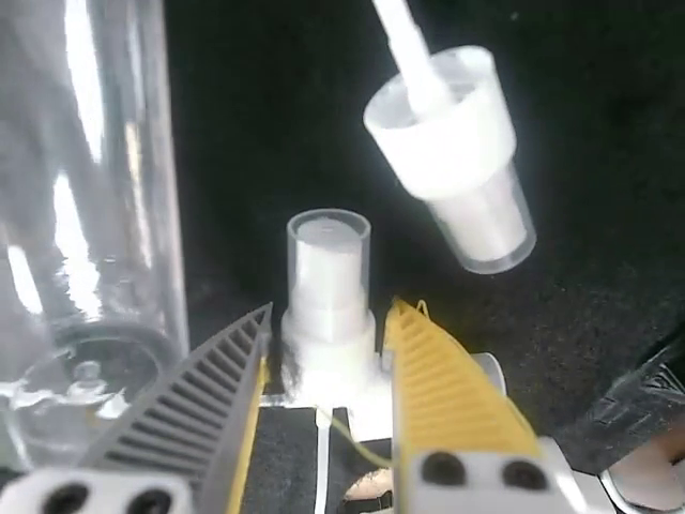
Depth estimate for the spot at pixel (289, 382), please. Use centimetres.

12.3 cm

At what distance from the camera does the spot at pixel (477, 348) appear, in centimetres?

14.2 cm

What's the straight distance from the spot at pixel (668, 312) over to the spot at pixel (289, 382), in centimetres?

10.8 cm

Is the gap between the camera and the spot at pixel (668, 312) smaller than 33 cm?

Yes

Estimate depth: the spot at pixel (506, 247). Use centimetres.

10.2 cm

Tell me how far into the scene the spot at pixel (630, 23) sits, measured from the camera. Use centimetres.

9.6 cm

